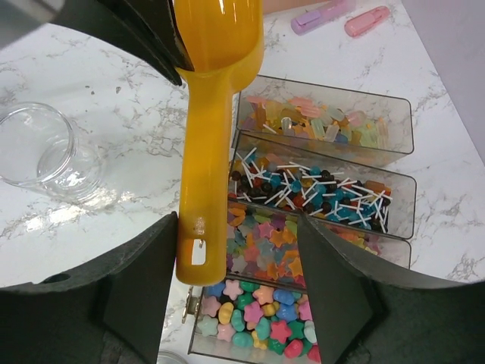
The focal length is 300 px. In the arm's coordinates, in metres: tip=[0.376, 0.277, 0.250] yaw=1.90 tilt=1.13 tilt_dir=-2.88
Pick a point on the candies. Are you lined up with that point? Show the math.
Candies: pixel (258, 315)
Going straight down, the gripper lands at: (212, 247)
Gap right in the picture ≈ 0.051 m
Gap up in the picture ≈ -0.077 m
Picture right, in the arm's axes = (cos(yaw), sin(yaw)) = (cos(1.90), sin(1.90)) = (-0.323, 0.946)
Picture up, in the arm's axes = (-sin(yaw), cos(yaw)) = (-0.946, -0.323)
Move = gap right × picture right + gap up × picture up = 0.051 × (-0.323, 0.946) + (-0.077) × (-0.946, -0.323) = (0.056, 0.073) m
Goal = tip + move = (0.376, 0.277) + (0.056, 0.073) = (0.432, 0.350) m
Distance to move = √(0.056² + 0.073²) = 0.092 m
Lined up (within 0.02 m)? 0.092 ≥ 0.02, so no
